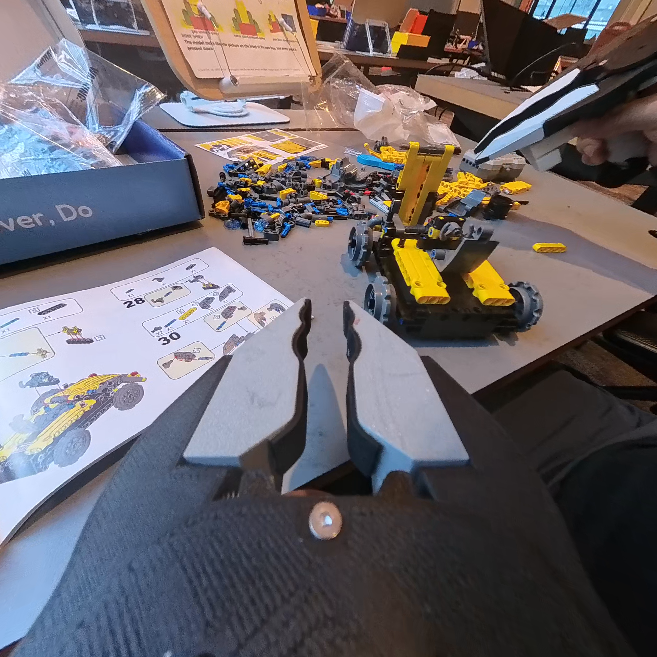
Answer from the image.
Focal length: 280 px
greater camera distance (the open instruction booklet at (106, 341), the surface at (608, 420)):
The surface at (608, 420).
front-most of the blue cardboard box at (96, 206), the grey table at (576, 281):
The blue cardboard box.
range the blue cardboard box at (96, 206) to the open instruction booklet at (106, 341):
12.1 cm.
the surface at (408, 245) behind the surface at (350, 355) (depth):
11.0 cm.
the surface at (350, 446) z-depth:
8.1 cm.
